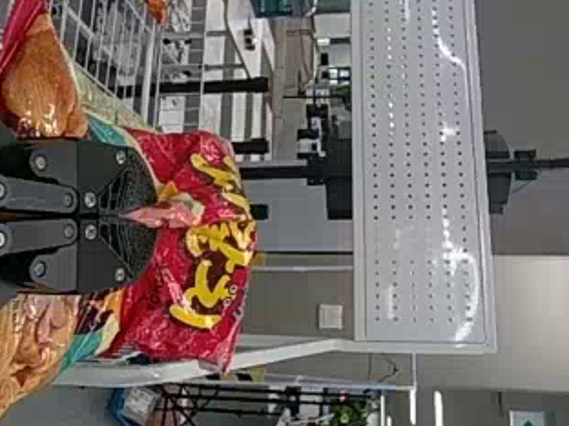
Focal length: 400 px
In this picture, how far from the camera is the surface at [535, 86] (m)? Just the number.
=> 2.830
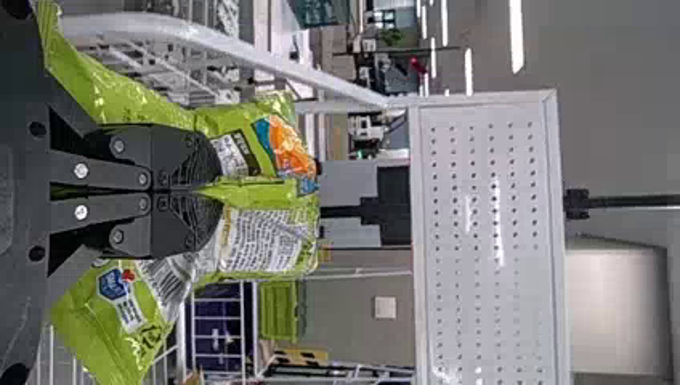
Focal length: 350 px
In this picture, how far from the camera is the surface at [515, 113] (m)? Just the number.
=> 0.460
